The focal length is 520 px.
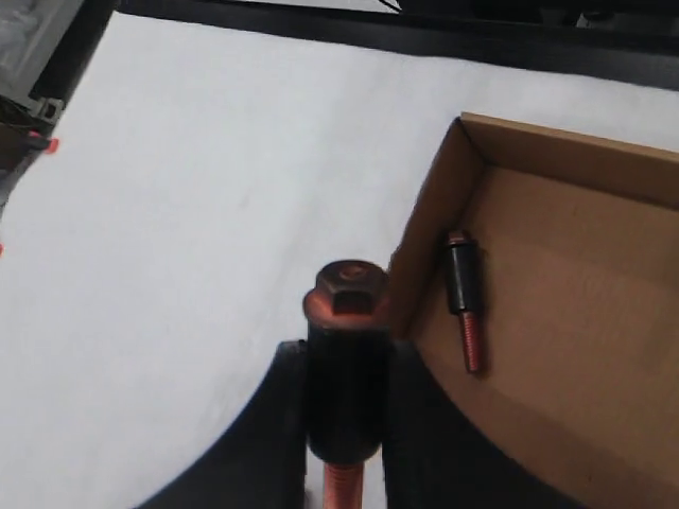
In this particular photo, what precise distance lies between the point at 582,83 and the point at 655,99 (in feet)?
0.12

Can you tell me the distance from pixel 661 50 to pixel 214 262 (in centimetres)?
31.3

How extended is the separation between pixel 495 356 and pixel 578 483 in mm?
63

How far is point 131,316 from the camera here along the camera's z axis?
425 millimetres

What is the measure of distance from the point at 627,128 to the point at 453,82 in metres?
0.10

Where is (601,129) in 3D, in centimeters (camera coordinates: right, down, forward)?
(13.0, -5.2, 26.5)

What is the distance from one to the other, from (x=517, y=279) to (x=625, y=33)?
0.490 ft

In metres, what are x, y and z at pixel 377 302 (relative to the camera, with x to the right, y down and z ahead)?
(0.007, 0.014, 0.102)

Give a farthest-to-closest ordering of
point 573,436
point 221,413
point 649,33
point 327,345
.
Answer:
point 221,413, point 649,33, point 573,436, point 327,345

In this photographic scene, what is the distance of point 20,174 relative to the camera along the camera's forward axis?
595mm

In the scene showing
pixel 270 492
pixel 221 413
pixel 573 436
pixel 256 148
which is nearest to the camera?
pixel 270 492

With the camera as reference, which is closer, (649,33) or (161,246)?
(649,33)

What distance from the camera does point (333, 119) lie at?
374 millimetres

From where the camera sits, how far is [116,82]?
0.55 m

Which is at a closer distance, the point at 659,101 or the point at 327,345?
the point at 327,345

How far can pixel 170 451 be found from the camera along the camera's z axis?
0.36 metres

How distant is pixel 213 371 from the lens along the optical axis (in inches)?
14.27

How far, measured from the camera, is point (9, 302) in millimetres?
520

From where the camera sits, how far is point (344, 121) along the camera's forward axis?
1.197 ft

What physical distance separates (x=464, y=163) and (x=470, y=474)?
0.720 ft

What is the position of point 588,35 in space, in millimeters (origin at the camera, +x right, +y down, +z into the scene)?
(139, -112, 298)

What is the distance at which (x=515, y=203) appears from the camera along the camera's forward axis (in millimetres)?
280

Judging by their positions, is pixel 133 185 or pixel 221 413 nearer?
pixel 221 413
